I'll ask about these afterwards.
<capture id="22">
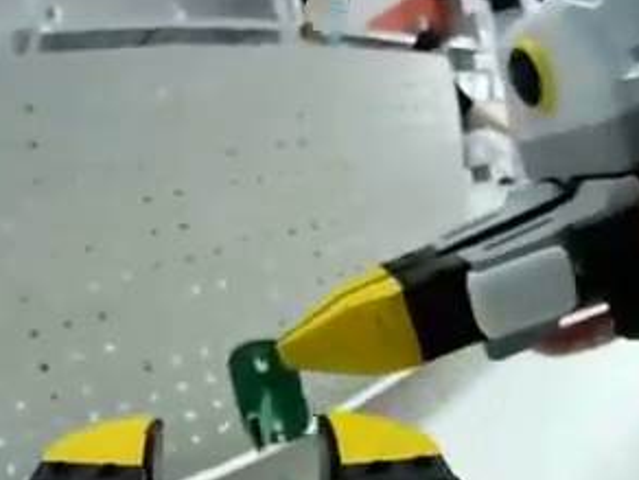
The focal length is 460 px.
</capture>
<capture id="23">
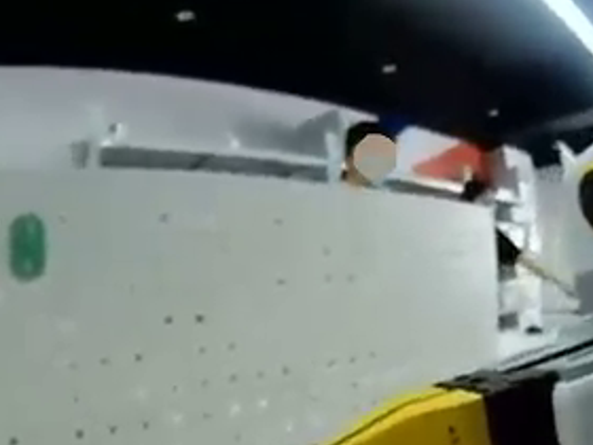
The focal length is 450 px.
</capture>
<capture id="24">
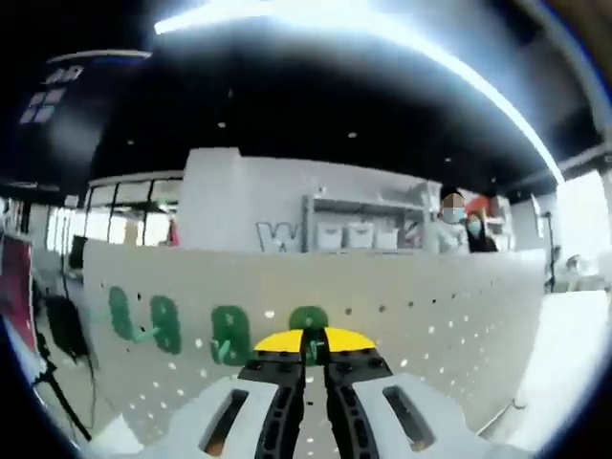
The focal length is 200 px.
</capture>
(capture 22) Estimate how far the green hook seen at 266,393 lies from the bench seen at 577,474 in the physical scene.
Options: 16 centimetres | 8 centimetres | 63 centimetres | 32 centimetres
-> 32 centimetres
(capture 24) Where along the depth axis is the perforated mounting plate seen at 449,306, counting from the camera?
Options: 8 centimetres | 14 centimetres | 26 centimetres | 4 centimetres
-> 14 centimetres
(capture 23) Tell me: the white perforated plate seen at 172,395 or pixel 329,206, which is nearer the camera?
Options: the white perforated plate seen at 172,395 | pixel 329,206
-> the white perforated plate seen at 172,395
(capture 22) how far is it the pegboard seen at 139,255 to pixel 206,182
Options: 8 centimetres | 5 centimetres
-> 8 centimetres
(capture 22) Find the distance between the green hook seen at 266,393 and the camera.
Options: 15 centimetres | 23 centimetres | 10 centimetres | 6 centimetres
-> 15 centimetres
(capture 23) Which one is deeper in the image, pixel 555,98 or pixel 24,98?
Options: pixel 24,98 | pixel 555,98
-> pixel 555,98
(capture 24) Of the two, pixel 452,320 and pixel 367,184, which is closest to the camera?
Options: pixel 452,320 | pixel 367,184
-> pixel 452,320
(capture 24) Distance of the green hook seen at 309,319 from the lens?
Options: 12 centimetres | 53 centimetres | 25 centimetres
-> 12 centimetres
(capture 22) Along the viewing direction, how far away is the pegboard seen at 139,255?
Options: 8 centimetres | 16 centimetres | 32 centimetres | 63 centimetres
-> 32 centimetres
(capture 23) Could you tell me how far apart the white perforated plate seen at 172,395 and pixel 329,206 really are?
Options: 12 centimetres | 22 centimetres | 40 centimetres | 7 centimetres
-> 22 centimetres
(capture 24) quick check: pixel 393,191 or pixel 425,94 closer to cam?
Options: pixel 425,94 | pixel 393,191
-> pixel 425,94
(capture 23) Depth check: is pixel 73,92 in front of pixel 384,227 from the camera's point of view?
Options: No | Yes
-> No
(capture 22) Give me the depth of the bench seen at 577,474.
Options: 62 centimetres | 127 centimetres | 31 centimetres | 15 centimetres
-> 31 centimetres
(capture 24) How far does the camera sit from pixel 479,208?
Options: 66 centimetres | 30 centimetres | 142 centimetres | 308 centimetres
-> 308 centimetres
